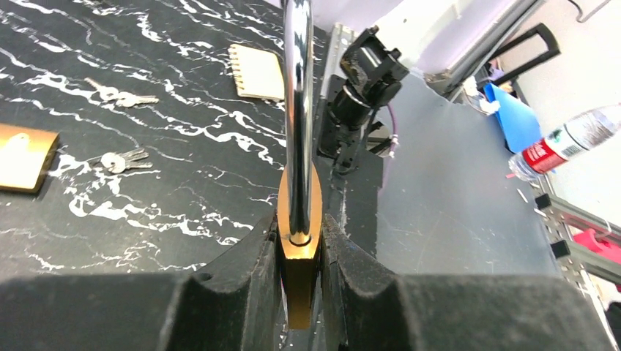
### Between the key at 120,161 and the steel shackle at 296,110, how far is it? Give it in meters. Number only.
0.333

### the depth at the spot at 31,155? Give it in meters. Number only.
0.299

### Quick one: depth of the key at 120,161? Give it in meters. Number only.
0.345

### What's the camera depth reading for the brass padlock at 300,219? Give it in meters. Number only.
0.098

